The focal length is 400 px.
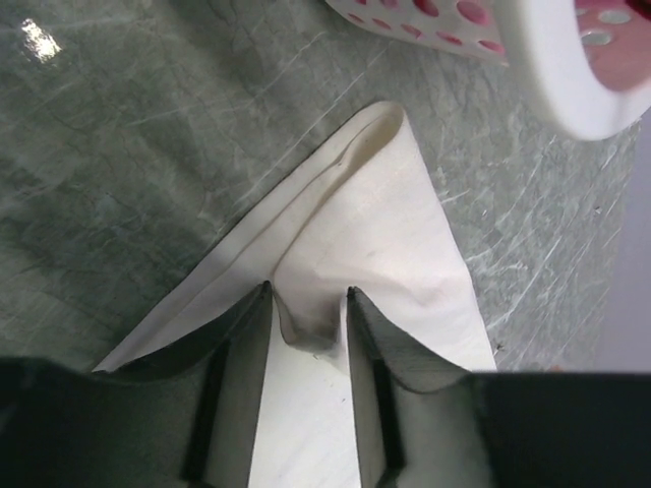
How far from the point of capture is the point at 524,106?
242 millimetres

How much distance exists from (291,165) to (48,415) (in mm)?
119

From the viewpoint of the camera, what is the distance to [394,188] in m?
0.174

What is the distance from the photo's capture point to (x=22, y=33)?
8.6cm

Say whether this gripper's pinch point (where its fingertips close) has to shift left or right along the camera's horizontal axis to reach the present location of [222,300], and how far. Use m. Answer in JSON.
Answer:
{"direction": "left", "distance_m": 0.031}

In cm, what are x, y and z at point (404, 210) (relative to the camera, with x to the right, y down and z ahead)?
(3.7, -1.6, 18.3)

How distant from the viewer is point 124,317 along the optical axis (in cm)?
12.4

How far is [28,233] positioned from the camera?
0.100 meters

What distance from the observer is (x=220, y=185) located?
130mm

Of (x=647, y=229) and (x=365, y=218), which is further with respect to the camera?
(x=647, y=229)

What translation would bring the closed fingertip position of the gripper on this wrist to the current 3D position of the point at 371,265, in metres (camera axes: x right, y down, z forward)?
(0.028, -0.009, 0.033)

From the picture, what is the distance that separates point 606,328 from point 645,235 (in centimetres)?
28.2

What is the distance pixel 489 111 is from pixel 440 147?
0.044 metres

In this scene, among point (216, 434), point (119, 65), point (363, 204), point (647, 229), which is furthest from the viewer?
point (647, 229)

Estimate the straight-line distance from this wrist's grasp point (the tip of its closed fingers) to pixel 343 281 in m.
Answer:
0.028

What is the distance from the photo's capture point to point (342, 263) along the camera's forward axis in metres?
0.170

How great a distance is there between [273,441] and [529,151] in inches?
9.53

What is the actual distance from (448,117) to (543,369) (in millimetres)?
474

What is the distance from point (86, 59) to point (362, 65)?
0.093 meters

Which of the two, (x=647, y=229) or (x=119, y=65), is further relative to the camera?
(x=647, y=229)

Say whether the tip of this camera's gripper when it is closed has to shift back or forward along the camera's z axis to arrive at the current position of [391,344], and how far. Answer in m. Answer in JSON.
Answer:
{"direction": "back", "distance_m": 0.059}

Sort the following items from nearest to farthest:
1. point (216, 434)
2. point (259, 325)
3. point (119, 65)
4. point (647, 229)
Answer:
point (216, 434), point (119, 65), point (259, 325), point (647, 229)

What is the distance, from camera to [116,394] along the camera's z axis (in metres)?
0.044

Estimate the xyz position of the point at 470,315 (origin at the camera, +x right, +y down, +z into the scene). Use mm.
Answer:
(99, 47, 270)

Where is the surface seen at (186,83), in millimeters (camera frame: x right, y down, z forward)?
(-39, -46, 112)

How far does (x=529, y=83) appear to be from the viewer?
0.211 feet

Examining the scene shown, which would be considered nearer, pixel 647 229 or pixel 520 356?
pixel 520 356
